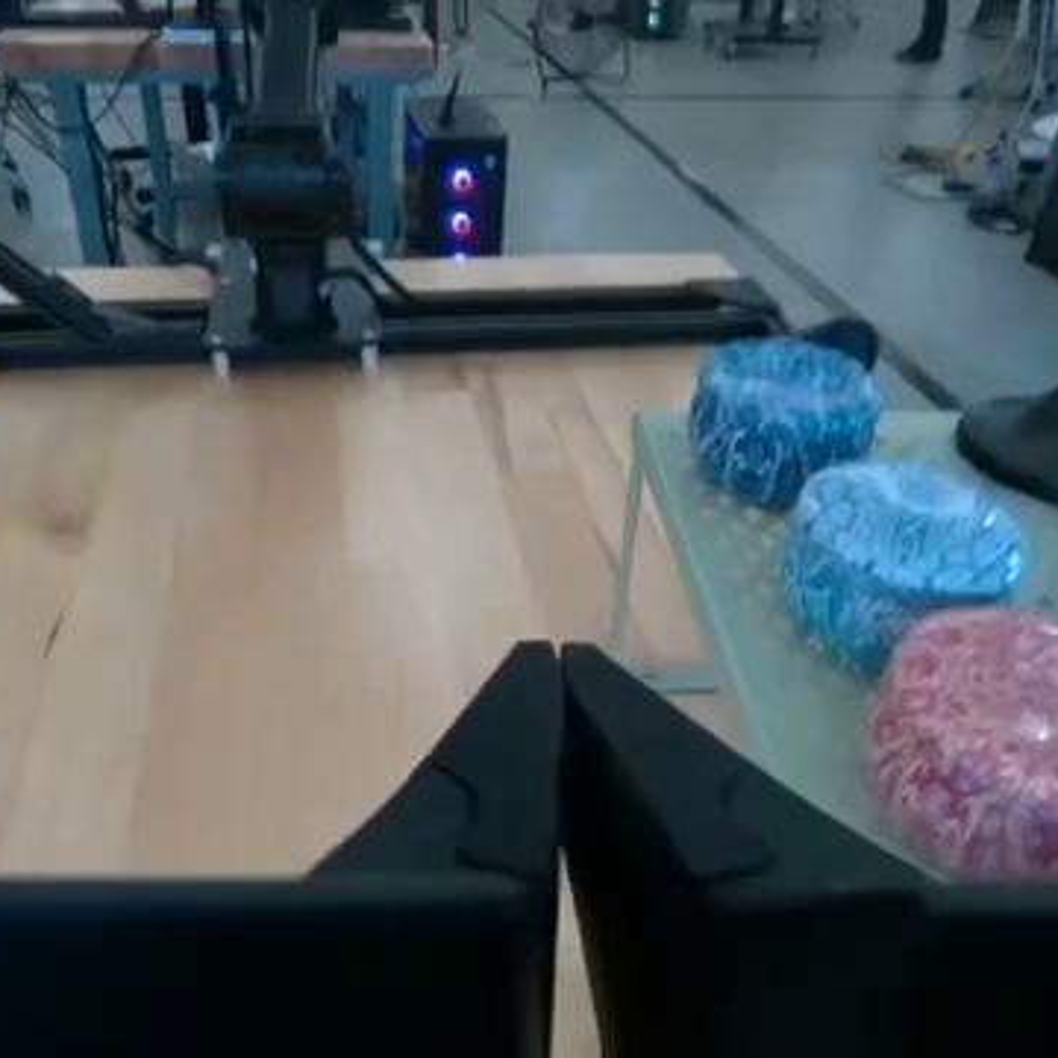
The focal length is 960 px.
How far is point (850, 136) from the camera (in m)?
4.578
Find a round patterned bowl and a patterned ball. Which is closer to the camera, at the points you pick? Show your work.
Round patterned bowl: at (1030, 736), depth ≈ 19.9 cm
Patterned ball: at (906, 548), depth ≈ 25.3 cm
Depths: 19.9 < 25.3
Closer to the camera: round patterned bowl
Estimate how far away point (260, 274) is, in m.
0.679
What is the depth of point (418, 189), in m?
2.603
